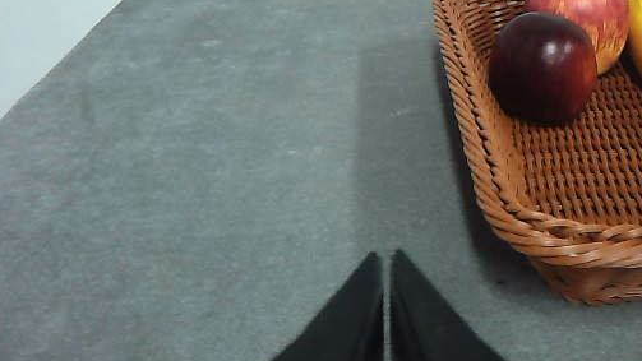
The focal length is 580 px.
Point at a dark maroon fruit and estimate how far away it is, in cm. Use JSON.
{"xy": [544, 55], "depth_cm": 32.7}
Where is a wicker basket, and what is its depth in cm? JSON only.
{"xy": [626, 208], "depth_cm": 29.1}
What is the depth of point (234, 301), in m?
0.27
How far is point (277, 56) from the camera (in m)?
0.49
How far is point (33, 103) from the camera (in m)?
0.45
